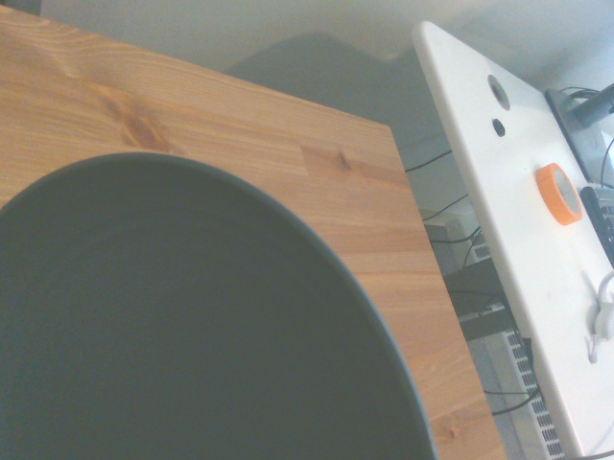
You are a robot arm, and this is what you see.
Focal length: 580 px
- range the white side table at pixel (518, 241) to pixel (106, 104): 23 inches
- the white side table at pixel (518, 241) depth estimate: 31 inches
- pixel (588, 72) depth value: 55 inches
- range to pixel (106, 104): 15 inches
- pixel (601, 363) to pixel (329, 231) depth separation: 12 inches
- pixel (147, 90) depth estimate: 17 inches
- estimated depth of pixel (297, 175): 20 inches
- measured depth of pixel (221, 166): 18 inches
